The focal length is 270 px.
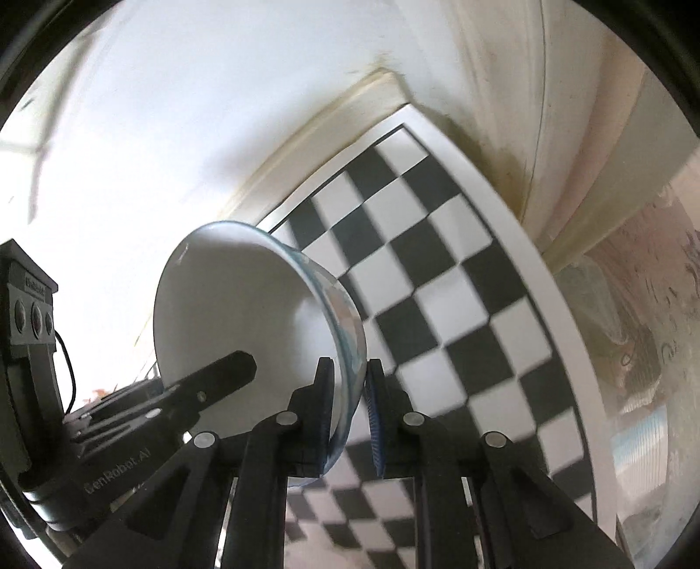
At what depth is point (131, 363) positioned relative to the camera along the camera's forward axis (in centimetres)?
49.2

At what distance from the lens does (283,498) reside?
5.1cm

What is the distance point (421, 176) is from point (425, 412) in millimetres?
197

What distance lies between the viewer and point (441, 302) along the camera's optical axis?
0.199 metres

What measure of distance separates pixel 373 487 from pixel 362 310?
16.7 centimetres

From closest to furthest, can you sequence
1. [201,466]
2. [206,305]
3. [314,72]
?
[201,466] < [206,305] < [314,72]

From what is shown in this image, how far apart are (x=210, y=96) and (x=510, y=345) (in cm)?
30.2

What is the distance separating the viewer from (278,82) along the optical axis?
6.49 inches

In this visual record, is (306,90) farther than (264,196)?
No

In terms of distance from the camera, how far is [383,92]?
200 millimetres

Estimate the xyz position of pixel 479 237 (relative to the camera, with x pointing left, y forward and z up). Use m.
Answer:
(-0.094, 0.186, 0.048)

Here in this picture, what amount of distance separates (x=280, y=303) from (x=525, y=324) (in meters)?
0.168

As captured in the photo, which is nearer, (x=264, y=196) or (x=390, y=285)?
(x=390, y=285)

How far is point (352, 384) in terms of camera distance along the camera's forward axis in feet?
0.301

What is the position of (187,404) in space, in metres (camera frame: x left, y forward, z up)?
(0.072, 0.094, -0.045)

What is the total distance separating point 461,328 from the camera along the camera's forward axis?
0.623 feet

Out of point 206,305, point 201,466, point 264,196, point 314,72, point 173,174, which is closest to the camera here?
point 201,466

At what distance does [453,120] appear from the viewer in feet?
0.683

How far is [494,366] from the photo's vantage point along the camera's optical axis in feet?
0.576

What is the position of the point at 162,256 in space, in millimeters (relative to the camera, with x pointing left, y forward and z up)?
(252, 284, 58)

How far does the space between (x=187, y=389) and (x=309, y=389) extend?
0.193ft

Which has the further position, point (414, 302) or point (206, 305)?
point (414, 302)

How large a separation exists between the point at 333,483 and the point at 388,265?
8.61 inches
